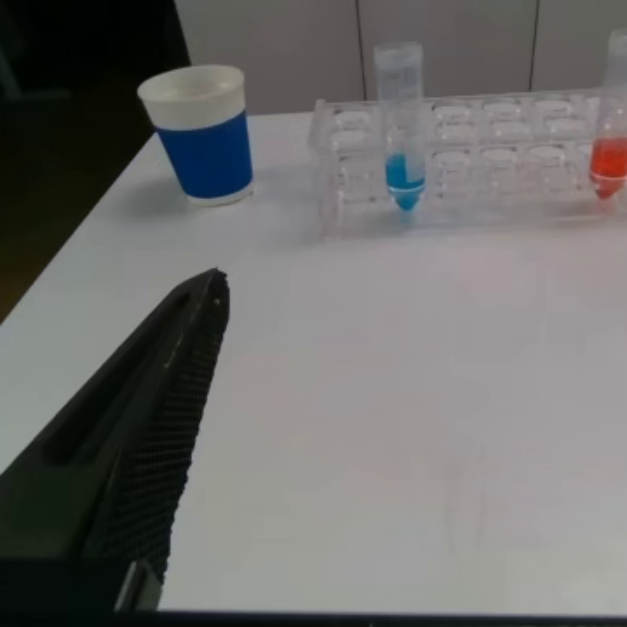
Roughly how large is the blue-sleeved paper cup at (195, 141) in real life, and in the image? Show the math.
Physical size ≈ 10.6 cm
Edge pixels: (189, 68), (202, 204)
Size in pixels = √((202 - 189)² + (204 - 68)²) = 137 px
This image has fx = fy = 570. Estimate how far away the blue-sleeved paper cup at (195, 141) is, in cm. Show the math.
Distance from the camera = focal length · physical size / size in pixels = 570 · 10.6 / 137 = 44.1 cm
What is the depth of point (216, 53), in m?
1.12
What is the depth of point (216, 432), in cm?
28.8
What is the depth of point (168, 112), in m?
0.40
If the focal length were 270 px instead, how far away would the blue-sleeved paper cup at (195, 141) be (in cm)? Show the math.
Distance from the camera = focal length · physical size / size in pixels = 270 · 10.6 / 137 = 20.9 cm
